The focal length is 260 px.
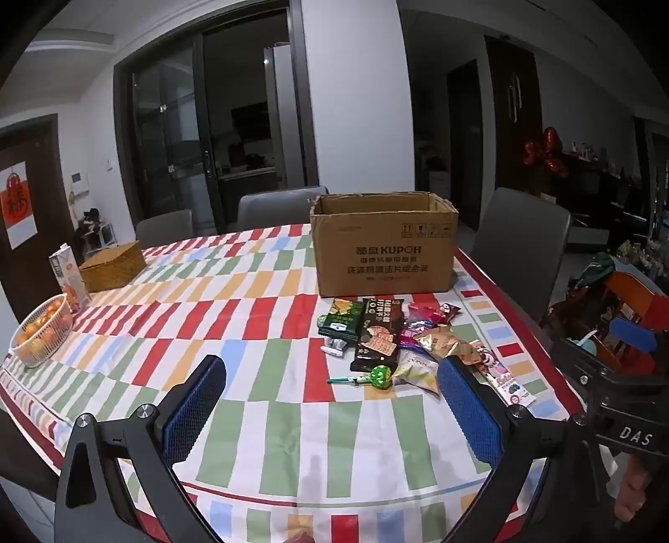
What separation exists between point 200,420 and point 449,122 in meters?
3.96

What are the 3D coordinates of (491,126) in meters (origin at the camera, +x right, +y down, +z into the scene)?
(1.601, -1.579, 1.847)

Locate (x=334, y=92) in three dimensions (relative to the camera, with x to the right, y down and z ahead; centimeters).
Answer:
(1.8, -111.0, 118.4)

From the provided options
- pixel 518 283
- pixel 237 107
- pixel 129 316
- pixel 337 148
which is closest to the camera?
pixel 129 316

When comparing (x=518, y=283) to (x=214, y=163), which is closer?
(x=518, y=283)

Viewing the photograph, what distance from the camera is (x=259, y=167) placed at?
3359 millimetres

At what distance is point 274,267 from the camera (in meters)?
0.57

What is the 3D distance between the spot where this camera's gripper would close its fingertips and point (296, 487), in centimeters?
16.2

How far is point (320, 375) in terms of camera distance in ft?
0.99

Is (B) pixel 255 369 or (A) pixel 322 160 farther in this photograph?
(A) pixel 322 160

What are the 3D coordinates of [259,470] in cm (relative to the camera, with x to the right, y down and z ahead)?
(-7.0, 18.1, 19.5)

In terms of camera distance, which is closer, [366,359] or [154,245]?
[366,359]

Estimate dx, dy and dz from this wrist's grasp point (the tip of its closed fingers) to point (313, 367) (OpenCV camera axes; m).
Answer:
(-0.022, 0.071, 0.184)

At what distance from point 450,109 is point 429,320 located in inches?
147.85

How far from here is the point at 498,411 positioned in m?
0.06

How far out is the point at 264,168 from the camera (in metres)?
3.17

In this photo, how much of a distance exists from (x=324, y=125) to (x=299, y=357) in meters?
1.41

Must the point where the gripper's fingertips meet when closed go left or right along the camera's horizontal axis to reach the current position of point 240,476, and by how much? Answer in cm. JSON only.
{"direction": "left", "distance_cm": 8.8}

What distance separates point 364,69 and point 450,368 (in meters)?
1.64

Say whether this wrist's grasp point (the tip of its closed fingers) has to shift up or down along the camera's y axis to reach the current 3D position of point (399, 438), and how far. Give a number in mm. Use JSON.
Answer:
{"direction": "down", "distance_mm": 119}

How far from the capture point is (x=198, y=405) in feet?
0.26

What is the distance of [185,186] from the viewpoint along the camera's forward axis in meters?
1.58

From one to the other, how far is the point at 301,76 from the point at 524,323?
1586 millimetres

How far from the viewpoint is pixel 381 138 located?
1.33 meters

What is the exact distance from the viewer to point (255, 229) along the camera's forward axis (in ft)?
2.78

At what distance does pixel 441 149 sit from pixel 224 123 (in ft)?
10.50

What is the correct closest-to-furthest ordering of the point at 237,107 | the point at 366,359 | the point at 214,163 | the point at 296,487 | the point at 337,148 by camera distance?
the point at 296,487 < the point at 366,359 < the point at 337,148 < the point at 214,163 < the point at 237,107
